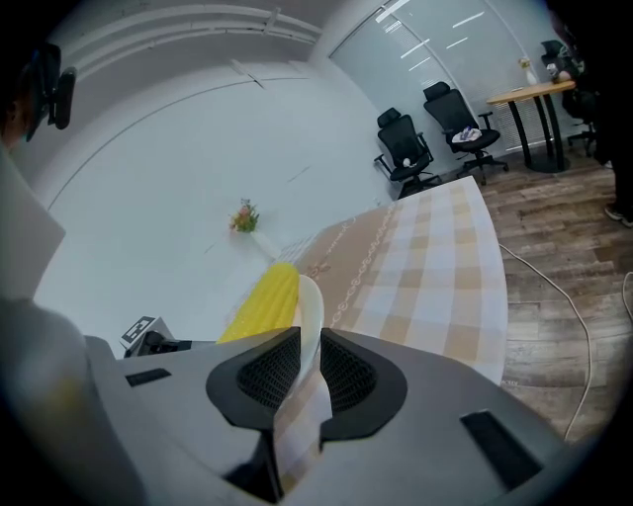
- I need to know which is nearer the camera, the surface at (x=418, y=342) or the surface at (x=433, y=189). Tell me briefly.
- The surface at (x=418, y=342) is closest.
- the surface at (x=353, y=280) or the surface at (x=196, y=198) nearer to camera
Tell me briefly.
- The surface at (x=353, y=280) sits closer.
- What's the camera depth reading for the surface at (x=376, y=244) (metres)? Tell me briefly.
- It's about 0.298 m away.
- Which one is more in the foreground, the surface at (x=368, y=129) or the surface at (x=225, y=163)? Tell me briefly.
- The surface at (x=225, y=163) is nearer.
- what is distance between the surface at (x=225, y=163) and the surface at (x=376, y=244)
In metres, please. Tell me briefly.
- Just about 0.980 m.
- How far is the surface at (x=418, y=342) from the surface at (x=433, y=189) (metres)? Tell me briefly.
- The distance is about 0.343 m.
